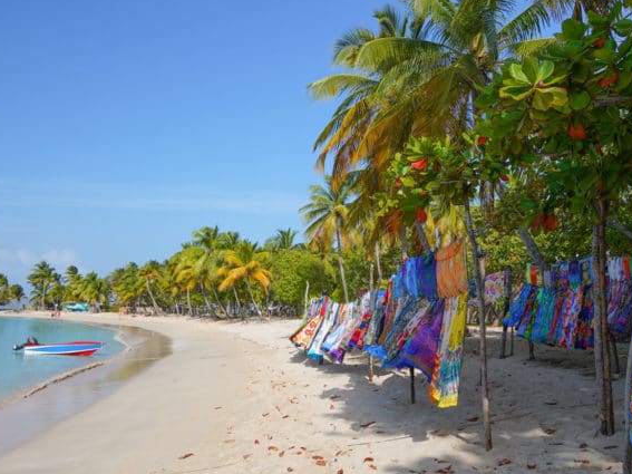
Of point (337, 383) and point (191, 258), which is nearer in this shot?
point (337, 383)

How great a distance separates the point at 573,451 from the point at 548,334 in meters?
5.82

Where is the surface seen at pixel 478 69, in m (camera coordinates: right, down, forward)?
(3.30, -3.45, 11.92)

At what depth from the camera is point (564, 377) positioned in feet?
31.0

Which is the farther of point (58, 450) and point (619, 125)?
point (58, 450)

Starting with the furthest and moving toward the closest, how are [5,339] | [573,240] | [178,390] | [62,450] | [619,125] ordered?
[5,339], [178,390], [573,240], [62,450], [619,125]

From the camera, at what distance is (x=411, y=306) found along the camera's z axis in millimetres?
8035

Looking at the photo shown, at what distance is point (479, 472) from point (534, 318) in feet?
23.2

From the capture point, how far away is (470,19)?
1154 centimetres

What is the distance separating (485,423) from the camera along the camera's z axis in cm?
589

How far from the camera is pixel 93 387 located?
15.7 meters

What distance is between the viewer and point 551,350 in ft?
44.8

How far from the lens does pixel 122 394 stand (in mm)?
13964

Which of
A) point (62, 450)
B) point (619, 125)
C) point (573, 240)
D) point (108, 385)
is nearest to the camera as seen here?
point (619, 125)

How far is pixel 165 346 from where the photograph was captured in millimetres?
30227

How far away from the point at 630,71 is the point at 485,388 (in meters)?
3.53

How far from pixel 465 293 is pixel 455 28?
6895 mm

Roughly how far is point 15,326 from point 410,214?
235 feet

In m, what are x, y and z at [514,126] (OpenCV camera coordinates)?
(1.28, -0.72, 3.80)

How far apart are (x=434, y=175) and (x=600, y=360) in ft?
8.33

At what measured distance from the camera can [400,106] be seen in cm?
1166

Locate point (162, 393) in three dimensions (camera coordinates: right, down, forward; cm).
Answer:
(-385, 389, 1338)

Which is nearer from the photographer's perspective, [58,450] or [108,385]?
[58,450]
